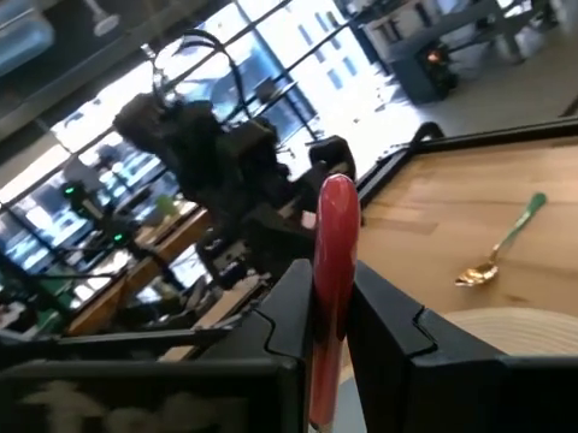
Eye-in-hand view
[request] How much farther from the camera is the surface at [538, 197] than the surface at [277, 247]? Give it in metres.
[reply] Around 0.11 meters, I think.
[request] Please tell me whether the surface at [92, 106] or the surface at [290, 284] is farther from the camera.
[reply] That would be the surface at [92, 106].
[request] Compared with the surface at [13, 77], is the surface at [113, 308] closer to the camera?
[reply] Yep.
